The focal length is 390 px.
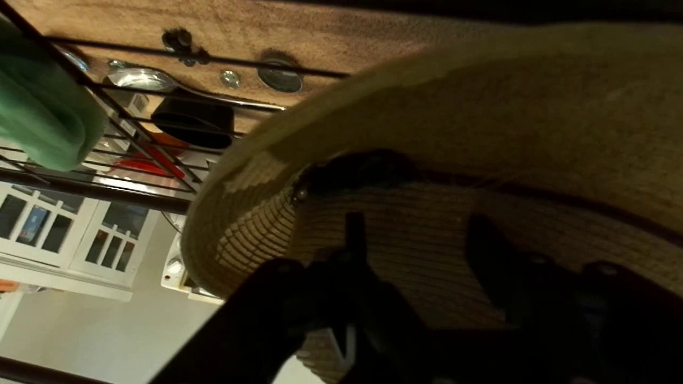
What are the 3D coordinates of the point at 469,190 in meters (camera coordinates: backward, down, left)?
(-0.159, -0.001, -0.052)

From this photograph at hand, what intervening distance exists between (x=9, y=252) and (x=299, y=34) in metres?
2.211

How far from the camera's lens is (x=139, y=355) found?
7.865 ft

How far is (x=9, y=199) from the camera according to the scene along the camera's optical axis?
1839 millimetres

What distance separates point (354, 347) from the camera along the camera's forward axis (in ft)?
0.344

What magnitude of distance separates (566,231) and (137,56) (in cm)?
42.5

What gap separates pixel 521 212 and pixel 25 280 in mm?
2452

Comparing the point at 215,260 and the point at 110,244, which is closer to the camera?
the point at 215,260

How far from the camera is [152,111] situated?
0.499 meters

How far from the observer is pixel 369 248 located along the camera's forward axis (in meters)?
0.162

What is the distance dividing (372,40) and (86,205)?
95.08 inches

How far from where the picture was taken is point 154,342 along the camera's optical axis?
2430 mm

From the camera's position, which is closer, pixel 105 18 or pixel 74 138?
pixel 74 138

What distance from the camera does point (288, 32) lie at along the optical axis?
1.065 ft

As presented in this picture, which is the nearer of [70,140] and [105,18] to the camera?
[70,140]

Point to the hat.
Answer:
(508, 111)

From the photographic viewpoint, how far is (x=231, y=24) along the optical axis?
1.094 ft

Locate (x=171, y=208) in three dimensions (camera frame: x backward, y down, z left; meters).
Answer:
(-0.409, 0.017, 0.177)
